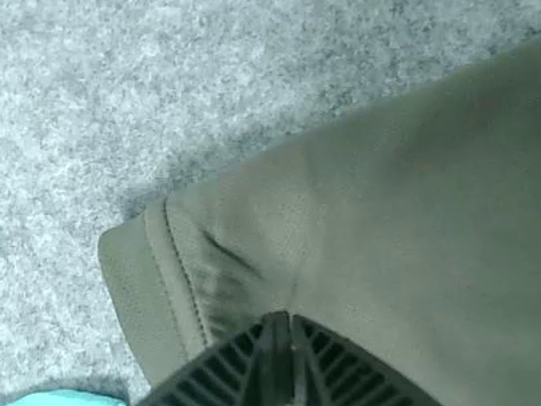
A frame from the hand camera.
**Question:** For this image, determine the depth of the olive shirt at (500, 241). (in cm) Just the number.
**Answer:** 18.5

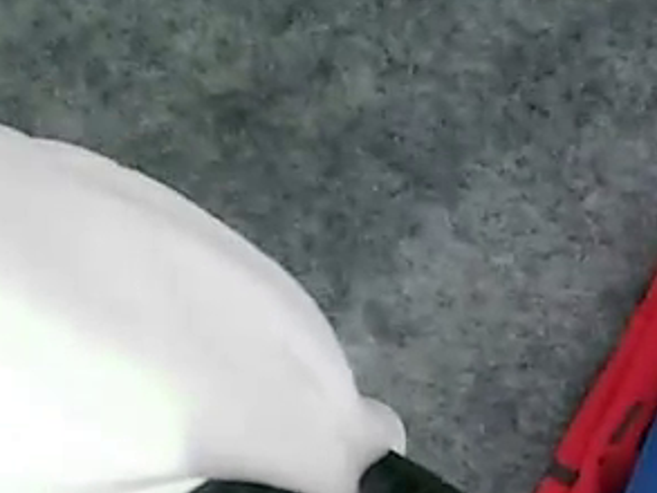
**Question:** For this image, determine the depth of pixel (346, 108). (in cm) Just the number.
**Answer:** 18.5

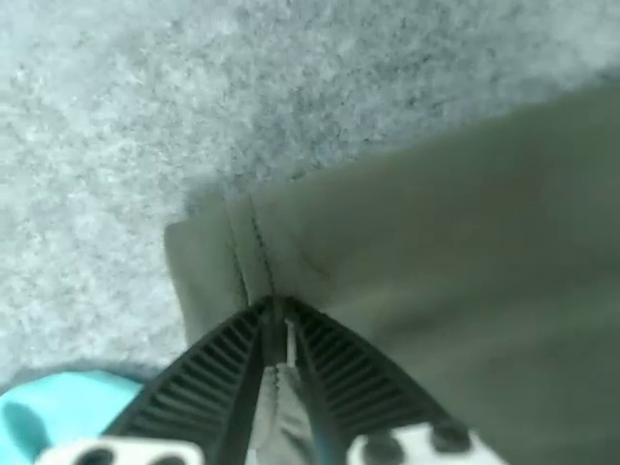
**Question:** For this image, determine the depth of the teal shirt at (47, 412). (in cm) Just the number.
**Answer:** 15.3

